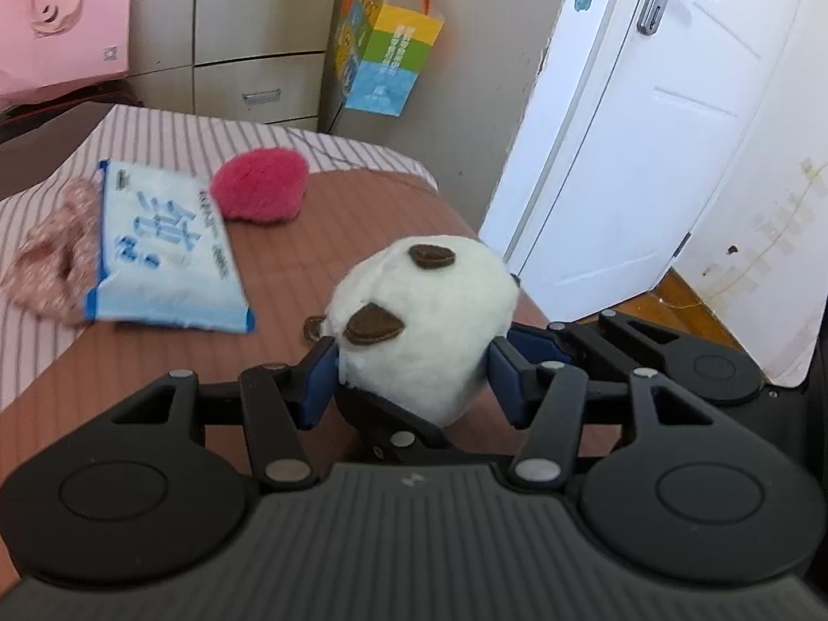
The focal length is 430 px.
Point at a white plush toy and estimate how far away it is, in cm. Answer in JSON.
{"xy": [421, 330], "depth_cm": 13.5}
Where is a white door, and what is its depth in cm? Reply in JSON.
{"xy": [662, 123], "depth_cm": 71.6}
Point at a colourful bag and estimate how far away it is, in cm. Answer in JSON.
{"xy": [388, 56], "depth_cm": 62.5}
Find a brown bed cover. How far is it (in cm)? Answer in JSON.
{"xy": [347, 232], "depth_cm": 27.8}
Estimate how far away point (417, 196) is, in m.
0.332
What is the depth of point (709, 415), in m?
0.067
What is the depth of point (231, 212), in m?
0.248
